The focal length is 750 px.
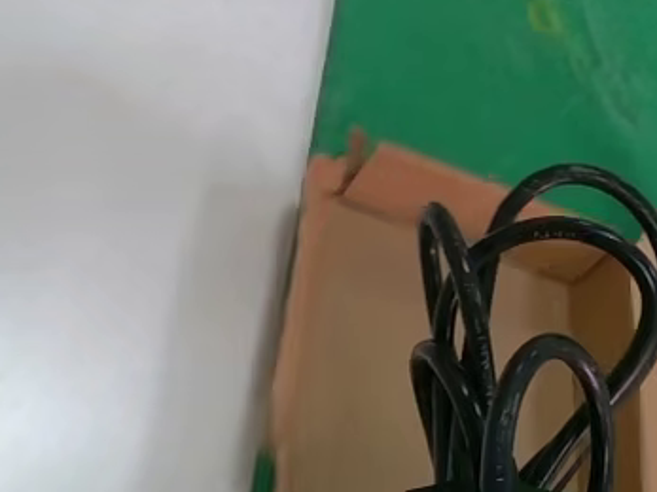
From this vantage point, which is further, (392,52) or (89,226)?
(392,52)

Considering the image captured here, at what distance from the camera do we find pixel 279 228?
1.393 feet

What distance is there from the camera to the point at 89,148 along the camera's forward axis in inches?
15.89

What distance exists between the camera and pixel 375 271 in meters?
0.429

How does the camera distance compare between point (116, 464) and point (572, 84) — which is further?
point (572, 84)

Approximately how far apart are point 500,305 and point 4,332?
0.269 m

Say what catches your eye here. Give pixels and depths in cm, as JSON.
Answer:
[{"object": "brown box floor", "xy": [362, 407], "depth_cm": 39.4}]

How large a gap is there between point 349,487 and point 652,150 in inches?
14.68

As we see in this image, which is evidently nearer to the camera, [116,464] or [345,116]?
[116,464]

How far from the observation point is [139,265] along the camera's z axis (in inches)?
15.26

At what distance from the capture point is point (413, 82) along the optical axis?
0.501m

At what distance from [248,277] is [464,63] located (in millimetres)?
238

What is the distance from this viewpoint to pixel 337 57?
48.6 centimetres

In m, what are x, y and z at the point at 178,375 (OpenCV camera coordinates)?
(-0.070, 0.062, 0.372)

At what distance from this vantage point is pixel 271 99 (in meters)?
0.459

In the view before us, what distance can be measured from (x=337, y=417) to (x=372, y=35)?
0.262m

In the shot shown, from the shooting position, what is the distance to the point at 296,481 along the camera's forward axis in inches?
14.44

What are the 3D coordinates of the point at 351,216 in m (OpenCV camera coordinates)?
(0.014, -0.017, 0.436)
